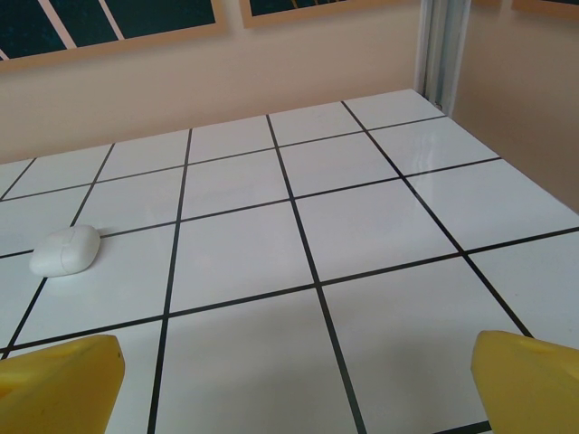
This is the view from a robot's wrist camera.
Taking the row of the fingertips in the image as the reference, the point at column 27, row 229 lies above it.
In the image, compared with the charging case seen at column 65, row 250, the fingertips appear lower.
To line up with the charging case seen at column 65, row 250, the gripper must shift left.
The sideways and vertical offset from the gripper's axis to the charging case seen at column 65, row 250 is 0.170 metres to the left and 0.065 metres down.
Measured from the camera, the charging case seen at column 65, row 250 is 0.265 metres away.
